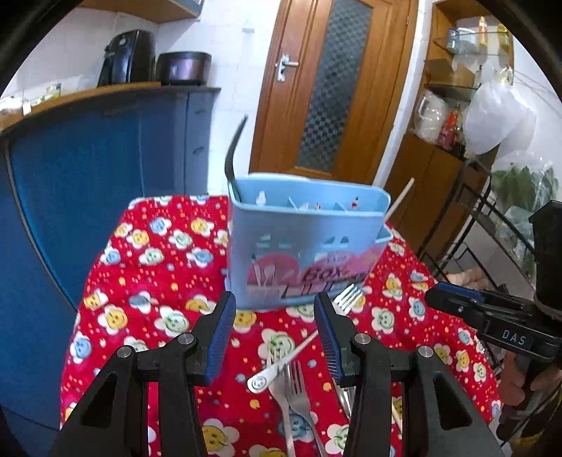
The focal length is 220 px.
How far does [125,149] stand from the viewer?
0.499 metres

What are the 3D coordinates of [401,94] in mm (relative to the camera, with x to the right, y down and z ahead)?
(801, -939, 988)

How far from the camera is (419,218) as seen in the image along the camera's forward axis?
0.894 m

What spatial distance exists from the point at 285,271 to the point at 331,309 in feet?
0.356

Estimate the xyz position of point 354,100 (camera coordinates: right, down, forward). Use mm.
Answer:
(480, -864, 1074)

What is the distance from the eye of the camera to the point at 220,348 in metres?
0.080

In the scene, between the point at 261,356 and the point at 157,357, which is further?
the point at 261,356

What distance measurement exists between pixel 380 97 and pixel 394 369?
1484 mm

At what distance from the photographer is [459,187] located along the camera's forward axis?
1.205ft

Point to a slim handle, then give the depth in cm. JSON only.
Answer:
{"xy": [281, 366], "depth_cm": 19.0}

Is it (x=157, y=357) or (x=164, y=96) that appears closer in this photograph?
(x=157, y=357)

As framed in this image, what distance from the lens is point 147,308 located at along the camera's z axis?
207mm

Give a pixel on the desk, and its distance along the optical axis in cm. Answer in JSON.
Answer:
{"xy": [148, 246], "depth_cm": 28.9}

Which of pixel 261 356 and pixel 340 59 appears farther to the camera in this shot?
pixel 340 59

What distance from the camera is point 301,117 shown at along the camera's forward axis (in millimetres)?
1165

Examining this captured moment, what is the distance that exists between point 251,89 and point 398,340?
4.542 ft

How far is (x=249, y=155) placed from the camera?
136.1cm

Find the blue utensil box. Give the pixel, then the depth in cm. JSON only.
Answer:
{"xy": [302, 239], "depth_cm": 18.6}

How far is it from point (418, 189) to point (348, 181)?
22.28 inches

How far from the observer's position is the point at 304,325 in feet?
0.739
